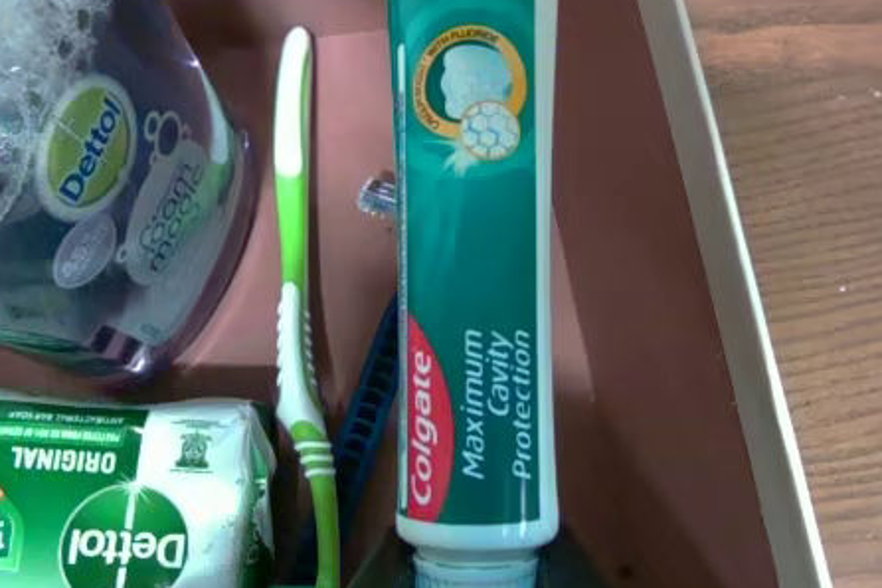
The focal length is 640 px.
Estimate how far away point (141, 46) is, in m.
0.107
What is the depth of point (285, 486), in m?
0.171
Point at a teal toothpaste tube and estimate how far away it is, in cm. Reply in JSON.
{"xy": [475, 20], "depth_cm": 7.6}
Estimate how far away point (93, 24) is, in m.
0.094
